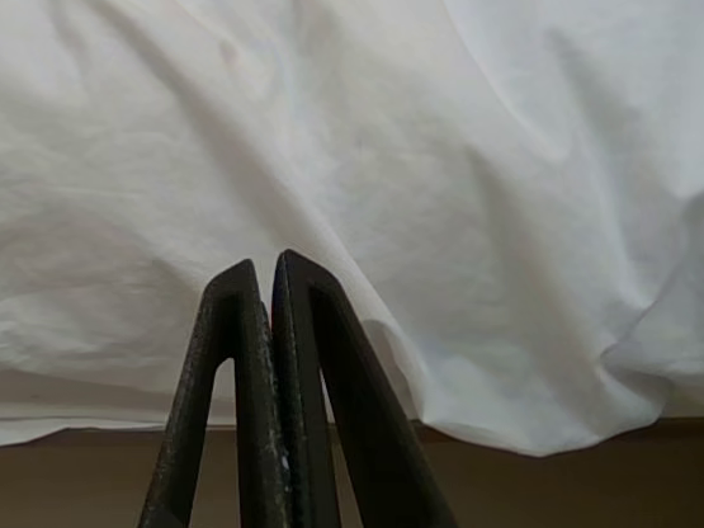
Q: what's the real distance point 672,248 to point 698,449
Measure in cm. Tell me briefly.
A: Estimated: 39cm.
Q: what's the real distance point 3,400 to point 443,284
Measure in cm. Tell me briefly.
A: Estimated: 30cm.
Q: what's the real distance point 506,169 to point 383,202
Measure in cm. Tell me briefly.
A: Estimated: 6cm.
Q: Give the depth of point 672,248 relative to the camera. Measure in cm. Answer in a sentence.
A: Its depth is about 47cm.
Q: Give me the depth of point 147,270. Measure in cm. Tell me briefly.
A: Close to 44cm.
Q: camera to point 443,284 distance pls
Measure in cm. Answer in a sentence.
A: I'd say 47cm.
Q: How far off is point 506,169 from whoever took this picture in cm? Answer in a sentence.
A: I'd say 44cm.
